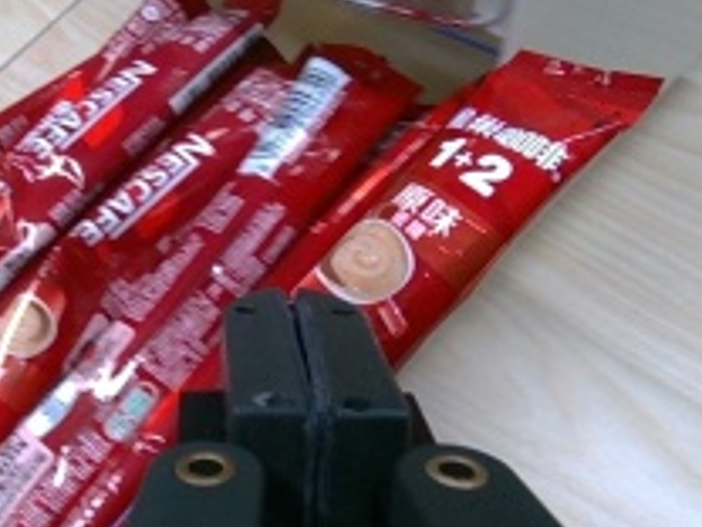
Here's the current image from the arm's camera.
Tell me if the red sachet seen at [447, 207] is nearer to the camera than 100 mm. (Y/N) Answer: N
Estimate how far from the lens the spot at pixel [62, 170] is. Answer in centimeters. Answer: 17.4 cm
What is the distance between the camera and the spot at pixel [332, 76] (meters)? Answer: 0.178 m
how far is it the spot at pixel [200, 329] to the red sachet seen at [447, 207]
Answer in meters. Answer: 0.056 m
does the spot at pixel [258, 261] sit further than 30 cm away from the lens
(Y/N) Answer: N
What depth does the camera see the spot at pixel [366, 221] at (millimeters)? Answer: 154 mm
